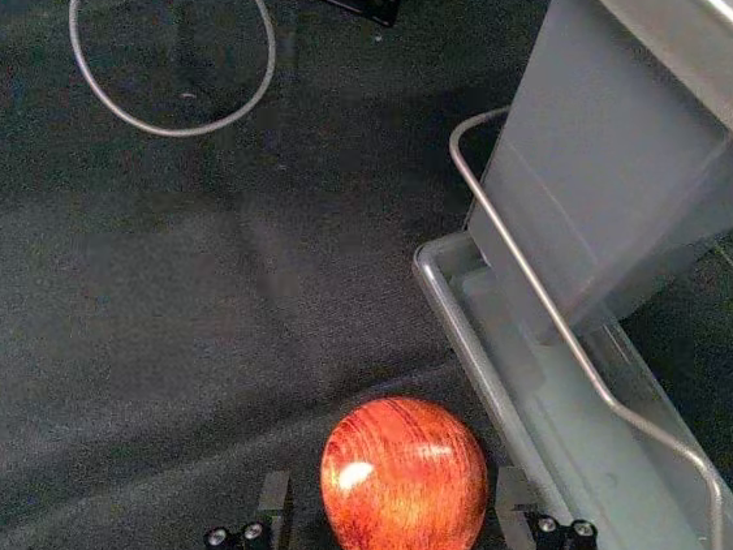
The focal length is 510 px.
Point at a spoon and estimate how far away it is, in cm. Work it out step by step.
Pixel: (396, 503)
Edges: (323, 502), (487, 502)
Size in the image = 487 - 323 = 164 px
Real size ≈ 5.9 cm
Depth = focal length · real size / size in the image = 510 · 5.9 / 164 = 18.3 cm
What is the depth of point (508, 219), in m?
0.172
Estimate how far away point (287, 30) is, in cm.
31.7
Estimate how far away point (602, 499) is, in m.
0.199
